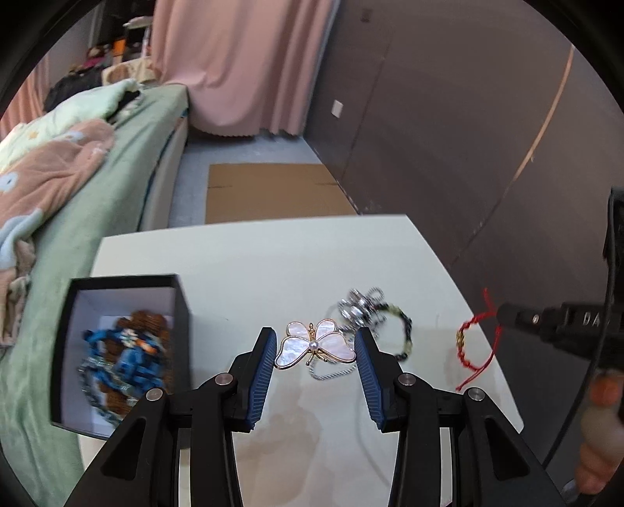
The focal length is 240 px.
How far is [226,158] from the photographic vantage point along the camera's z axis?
1186 millimetres

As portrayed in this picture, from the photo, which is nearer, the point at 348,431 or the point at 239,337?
the point at 348,431

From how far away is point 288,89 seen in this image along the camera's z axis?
1161mm

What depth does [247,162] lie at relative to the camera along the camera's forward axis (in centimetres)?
118.9

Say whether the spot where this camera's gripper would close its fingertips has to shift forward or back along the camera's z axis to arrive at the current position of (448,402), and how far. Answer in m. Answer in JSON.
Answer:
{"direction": "back", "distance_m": 0.065}

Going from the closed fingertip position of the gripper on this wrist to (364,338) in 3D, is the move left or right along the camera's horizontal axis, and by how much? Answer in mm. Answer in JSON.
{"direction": "right", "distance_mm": 25}

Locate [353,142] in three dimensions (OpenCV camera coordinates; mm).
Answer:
(190, -608, 1012)

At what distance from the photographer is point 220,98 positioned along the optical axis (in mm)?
1019

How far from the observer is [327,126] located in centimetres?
121.1

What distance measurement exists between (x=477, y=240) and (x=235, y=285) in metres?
0.619

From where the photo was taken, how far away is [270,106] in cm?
122.7

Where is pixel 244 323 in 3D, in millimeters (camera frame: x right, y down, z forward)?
(-60, 45, 198)

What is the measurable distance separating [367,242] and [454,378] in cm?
19.2

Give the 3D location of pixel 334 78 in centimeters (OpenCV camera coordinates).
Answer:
(11.5, -109.5, 103.4)

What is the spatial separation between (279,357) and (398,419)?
7.1 cm

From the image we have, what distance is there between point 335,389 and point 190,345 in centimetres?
12.4

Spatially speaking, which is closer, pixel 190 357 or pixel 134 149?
pixel 190 357

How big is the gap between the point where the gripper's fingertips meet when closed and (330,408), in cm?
8.3

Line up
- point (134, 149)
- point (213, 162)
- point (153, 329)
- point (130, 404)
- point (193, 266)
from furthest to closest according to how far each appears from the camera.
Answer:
point (213, 162) > point (134, 149) > point (193, 266) > point (153, 329) > point (130, 404)

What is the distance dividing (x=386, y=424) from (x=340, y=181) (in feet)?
4.077

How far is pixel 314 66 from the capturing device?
1075mm

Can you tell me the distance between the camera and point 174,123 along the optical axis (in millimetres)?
694

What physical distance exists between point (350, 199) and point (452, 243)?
24.19 inches

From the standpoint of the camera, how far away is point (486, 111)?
0.406 meters

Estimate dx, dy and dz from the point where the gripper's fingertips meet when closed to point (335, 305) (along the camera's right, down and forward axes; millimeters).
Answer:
(21, -2, 99)

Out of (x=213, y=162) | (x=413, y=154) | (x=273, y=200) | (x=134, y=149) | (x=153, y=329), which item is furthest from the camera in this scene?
(x=213, y=162)

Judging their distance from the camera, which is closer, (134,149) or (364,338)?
(364,338)
